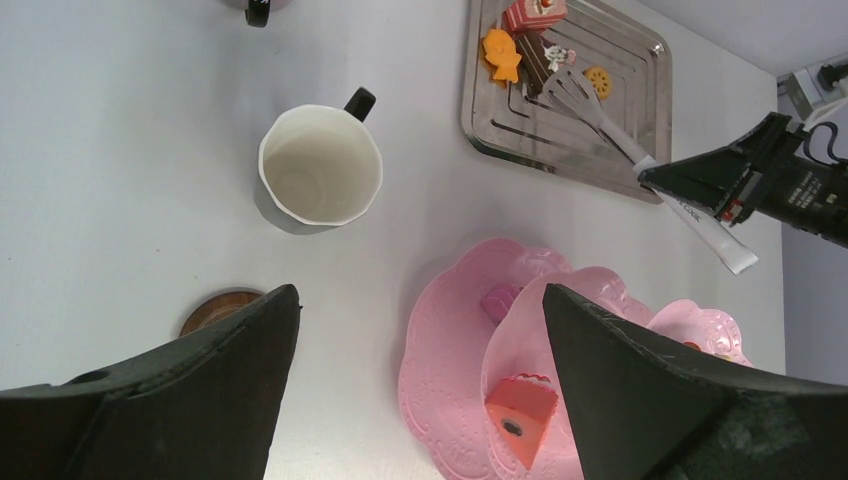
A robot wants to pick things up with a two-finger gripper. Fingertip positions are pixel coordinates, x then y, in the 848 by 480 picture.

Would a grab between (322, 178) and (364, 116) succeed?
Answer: Yes

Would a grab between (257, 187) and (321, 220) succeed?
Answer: No

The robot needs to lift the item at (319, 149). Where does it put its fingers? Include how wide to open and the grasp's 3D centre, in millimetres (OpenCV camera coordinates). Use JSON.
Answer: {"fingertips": [[243, 176], [334, 230]], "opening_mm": 90, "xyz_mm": [-119, -33, 378]}

